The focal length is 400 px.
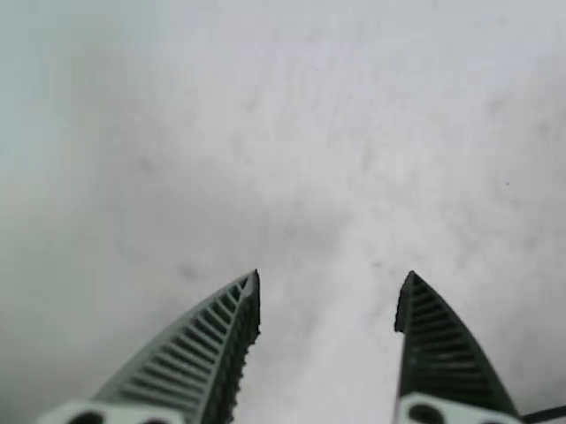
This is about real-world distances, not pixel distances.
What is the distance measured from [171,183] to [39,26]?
82 millimetres

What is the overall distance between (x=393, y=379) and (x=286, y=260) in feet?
0.18

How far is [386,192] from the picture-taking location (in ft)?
0.48

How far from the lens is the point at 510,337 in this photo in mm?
141

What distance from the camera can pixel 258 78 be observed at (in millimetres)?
152

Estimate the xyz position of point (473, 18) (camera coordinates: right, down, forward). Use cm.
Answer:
(7.3, -7.0, 14.9)

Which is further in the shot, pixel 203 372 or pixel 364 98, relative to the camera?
pixel 364 98

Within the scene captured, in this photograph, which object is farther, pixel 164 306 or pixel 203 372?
pixel 164 306

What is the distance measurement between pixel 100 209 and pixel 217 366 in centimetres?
8.8

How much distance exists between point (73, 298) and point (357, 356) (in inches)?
4.17

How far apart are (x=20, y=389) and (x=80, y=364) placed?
0.03 m

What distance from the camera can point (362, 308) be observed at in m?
0.14

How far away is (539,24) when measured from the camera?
0.481 feet

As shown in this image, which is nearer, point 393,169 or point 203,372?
point 203,372

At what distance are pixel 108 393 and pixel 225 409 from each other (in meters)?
0.02

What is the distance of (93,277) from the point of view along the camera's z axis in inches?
5.90

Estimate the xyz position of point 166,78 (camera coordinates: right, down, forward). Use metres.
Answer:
(-0.041, -0.049, 0.154)

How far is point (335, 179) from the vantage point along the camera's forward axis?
148 millimetres

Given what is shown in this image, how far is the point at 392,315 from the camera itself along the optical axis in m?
0.14

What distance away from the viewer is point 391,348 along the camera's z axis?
0.468 feet

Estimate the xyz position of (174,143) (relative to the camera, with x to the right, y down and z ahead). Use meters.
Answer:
(-0.038, -0.024, 0.152)
